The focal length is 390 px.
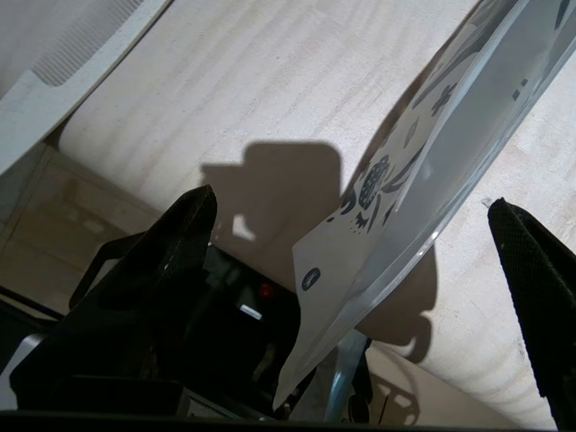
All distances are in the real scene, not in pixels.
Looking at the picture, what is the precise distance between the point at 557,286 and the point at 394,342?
138mm

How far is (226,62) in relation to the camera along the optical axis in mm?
194

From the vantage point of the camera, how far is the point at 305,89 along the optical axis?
0.633 feet

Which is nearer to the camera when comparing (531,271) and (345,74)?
(531,271)

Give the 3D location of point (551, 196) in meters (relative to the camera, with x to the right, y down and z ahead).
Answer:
(0.138, -0.010, 0.191)

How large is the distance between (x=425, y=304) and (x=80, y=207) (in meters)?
0.96

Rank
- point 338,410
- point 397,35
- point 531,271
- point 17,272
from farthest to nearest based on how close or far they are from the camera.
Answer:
point 17,272, point 338,410, point 397,35, point 531,271

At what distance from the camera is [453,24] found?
0.612ft

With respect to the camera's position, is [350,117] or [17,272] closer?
[350,117]

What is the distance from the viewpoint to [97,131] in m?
0.20

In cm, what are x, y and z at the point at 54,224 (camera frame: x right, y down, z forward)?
(-56.1, 2.0, 97.7)

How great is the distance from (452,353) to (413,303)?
0.04 metres

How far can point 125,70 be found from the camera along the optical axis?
7.72 inches

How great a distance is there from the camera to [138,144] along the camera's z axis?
7.95 inches

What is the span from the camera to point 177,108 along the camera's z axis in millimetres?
198

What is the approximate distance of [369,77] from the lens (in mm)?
191

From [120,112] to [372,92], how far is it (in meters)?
0.13
